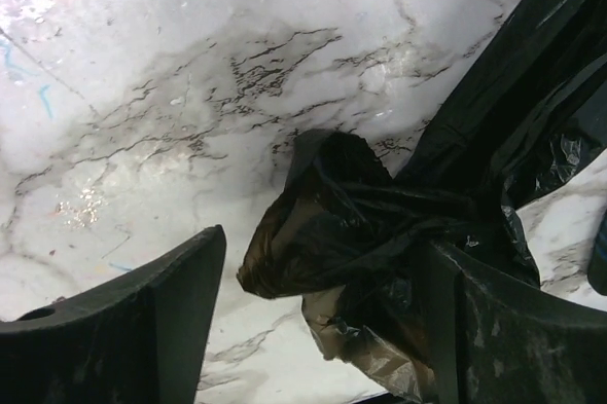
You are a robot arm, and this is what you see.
- Am I, at my fingertips, closer than 30 centimeters to the trash bag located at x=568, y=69? Answer yes or no.
= Yes
